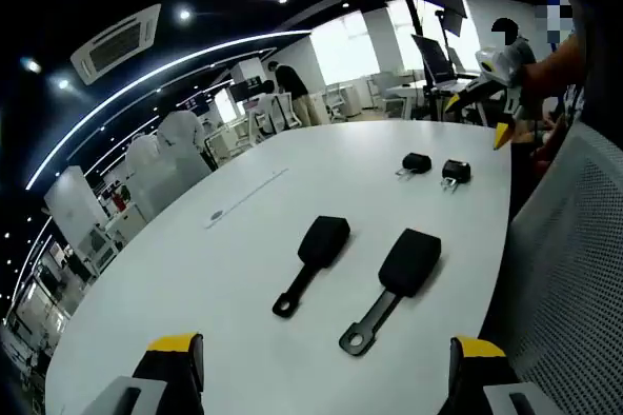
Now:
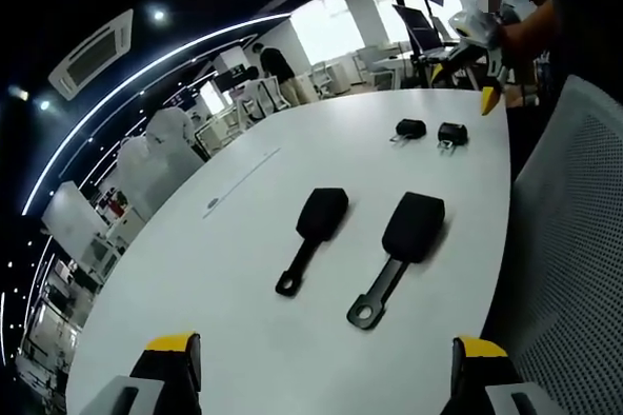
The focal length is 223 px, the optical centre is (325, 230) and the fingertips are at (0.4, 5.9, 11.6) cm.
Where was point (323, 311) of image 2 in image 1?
[317, 334]
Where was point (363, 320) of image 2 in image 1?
[354, 347]
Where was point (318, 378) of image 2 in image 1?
[307, 398]
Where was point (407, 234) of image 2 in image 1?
[403, 269]
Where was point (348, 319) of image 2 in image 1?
[340, 345]
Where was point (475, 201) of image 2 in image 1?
[470, 240]
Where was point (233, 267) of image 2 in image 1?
[232, 282]
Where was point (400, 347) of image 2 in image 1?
[388, 374]
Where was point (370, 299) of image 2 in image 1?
[362, 328]
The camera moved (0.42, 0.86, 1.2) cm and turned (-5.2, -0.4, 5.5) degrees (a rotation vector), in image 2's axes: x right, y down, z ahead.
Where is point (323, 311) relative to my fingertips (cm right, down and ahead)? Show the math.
Match in image 1: (317, 334)
Lens distortion: small
Without the rotation = (317, 334) rotated by (5.2, 0.4, -5.5) degrees = (328, 311)
Shift in x = 328 - 323 = 5 px, too small to triangulate
Depth by eye: about 21.9 cm
Right of the camera: about -0.2 cm
Down from the camera: about 8.3 cm
From the fingertips = (right, down, depth) - fingertips = (-0.2, 8.3, 21.9) - (0.4, 5.9, 11.6) = (-0.6, 2.4, 10.3) cm
Would the fingertips close on that exact spot? no
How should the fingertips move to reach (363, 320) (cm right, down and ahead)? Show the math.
Match in image 1: (354, 347)
Lens distortion: too large to triangulate
Depth by eye: about 19.0 cm
Right of the camera: about 3.5 cm
Down from the camera: about 8.2 cm
From the fingertips = (right, down, depth) - fingertips = (3.5, 8.2, 19.0) - (0.4, 5.9, 11.6) = (3.1, 2.3, 7.4) cm
Would the fingertips close on that exact spot? no
